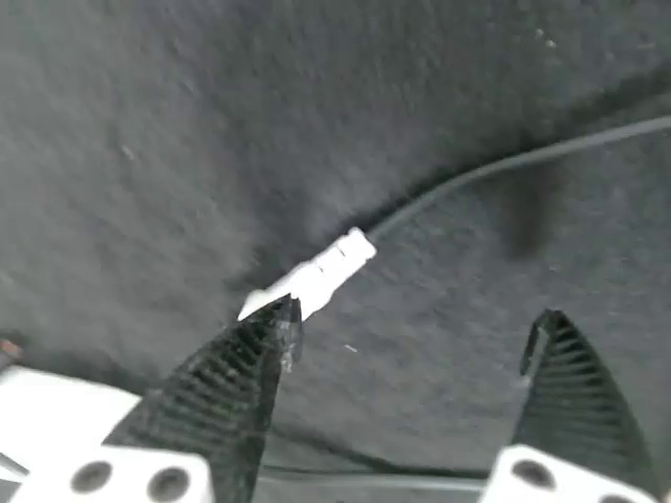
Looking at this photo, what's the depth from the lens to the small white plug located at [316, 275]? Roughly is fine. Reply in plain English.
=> Maybe 132 mm.
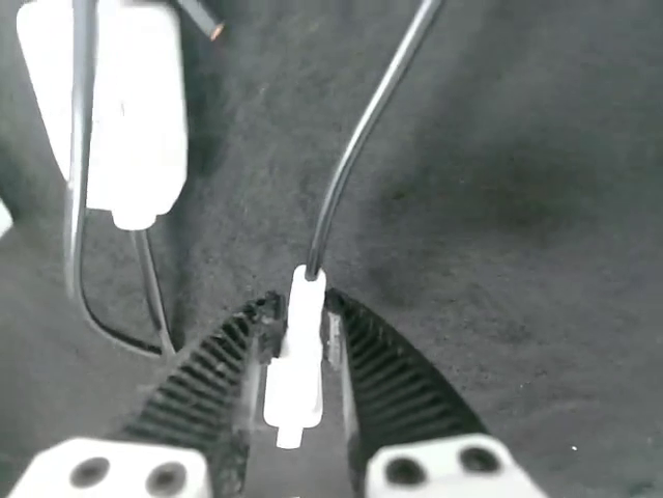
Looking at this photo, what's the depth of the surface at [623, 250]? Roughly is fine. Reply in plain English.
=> Maybe 148 mm.
